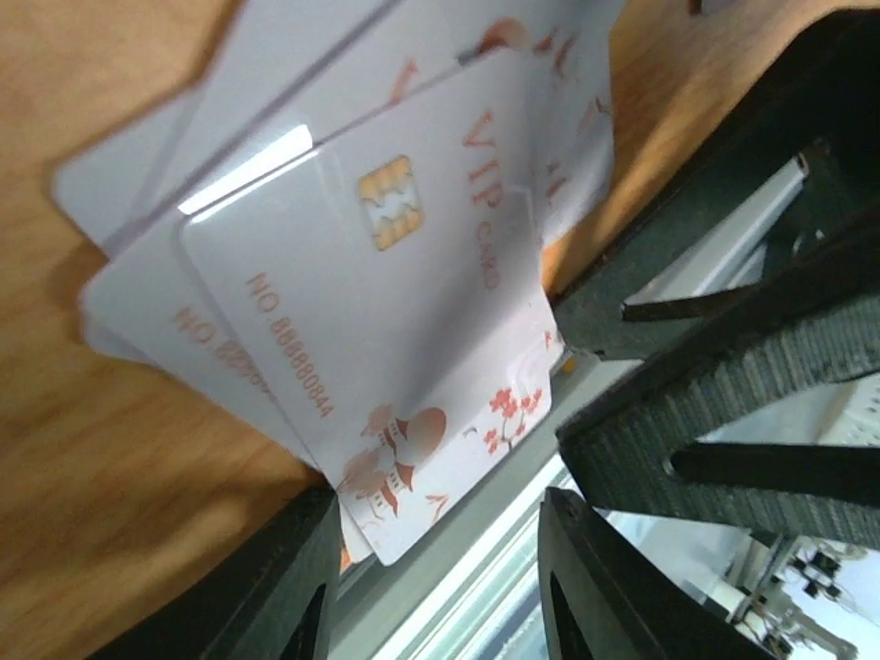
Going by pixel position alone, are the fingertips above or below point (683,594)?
above
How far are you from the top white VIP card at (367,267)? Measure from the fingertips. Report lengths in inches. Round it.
2 inches
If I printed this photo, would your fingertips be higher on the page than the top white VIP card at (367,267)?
no
